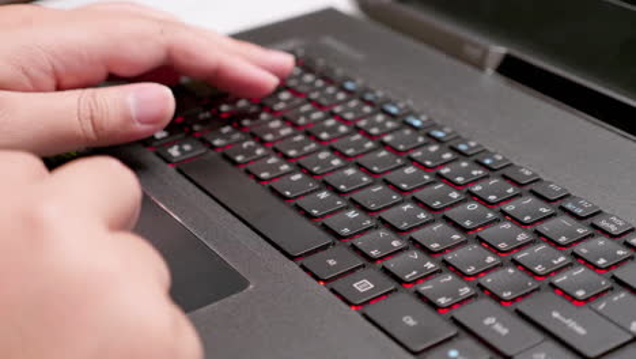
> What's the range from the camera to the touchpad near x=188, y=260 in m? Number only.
0.334
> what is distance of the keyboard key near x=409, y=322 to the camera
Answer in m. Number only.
0.303
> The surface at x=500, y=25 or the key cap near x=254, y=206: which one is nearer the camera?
key cap near x=254, y=206
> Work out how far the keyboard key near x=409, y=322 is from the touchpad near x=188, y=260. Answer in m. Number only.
0.071
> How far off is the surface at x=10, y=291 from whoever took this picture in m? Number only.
0.265
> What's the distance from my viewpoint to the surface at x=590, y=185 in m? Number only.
0.355
